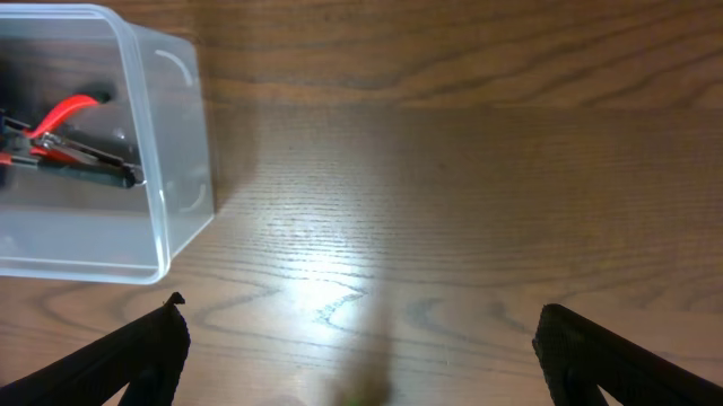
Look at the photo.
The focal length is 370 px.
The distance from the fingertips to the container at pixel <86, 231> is 15.4 inches.
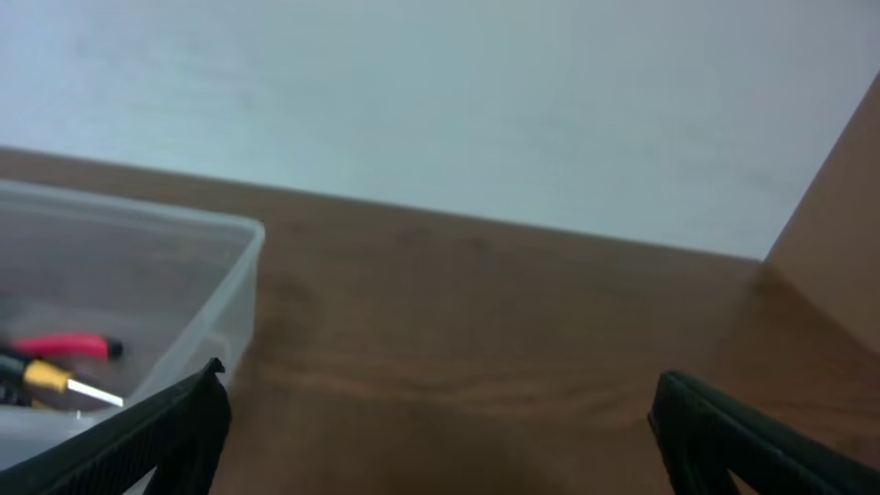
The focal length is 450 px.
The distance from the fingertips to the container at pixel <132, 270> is 13.6 inches.
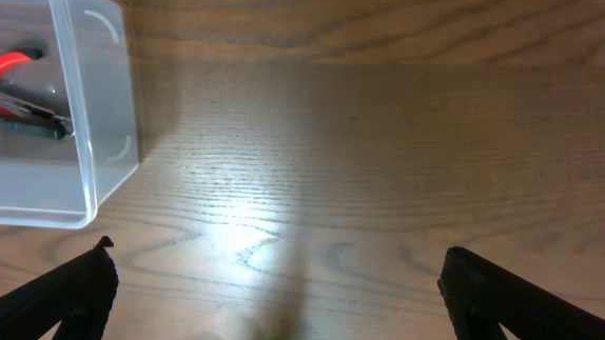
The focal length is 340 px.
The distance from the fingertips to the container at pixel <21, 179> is 13.7 inches.
